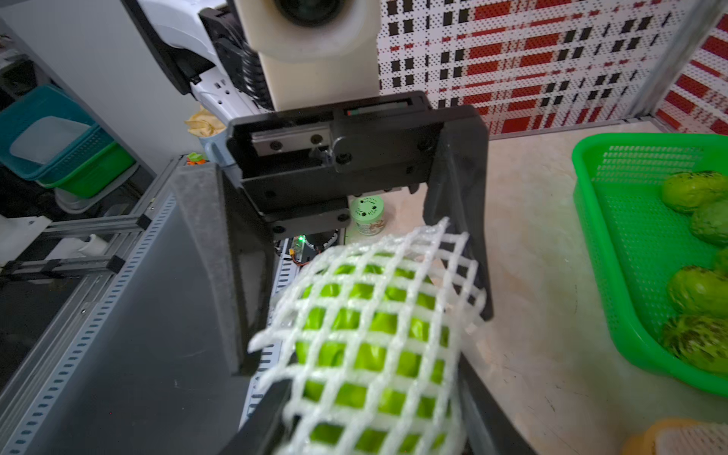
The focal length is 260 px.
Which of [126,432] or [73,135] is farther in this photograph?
[73,135]

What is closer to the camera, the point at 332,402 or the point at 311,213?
the point at 332,402

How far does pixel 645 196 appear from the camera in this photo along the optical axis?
1.514 ft

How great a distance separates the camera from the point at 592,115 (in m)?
0.67

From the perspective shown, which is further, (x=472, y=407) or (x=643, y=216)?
(x=643, y=216)

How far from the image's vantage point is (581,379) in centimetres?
33.3

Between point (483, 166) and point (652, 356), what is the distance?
1.058ft

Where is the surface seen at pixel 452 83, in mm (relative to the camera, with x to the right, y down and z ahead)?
(206, -312, 608)

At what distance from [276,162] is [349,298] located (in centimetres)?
8.7

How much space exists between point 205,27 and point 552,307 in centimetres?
52.8

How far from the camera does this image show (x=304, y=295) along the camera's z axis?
82mm

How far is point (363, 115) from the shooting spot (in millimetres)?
118

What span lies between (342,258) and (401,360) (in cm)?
3.4

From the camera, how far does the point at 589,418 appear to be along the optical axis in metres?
0.31

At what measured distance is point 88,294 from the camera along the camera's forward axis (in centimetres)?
54.1

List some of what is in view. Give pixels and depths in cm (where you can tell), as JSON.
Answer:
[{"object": "custard apple", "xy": [366, 355], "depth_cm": 6.9}, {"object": "foam net", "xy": [425, 253]}]

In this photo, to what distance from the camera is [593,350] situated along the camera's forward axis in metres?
0.35

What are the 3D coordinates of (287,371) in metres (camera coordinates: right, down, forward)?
(-0.022, 0.039, 0.072)
